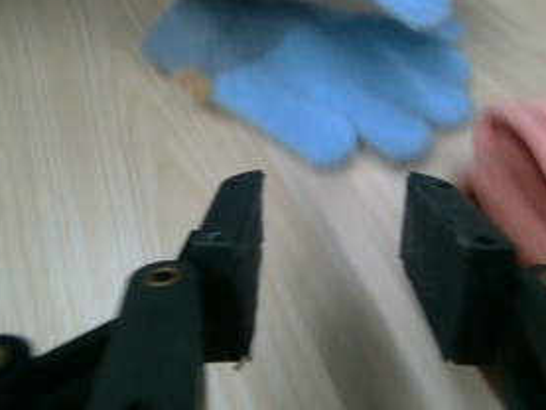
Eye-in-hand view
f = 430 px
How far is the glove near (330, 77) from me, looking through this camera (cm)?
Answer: Approximately 17.6 centimeters
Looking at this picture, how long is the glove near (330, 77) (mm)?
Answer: Approximately 146 millimeters
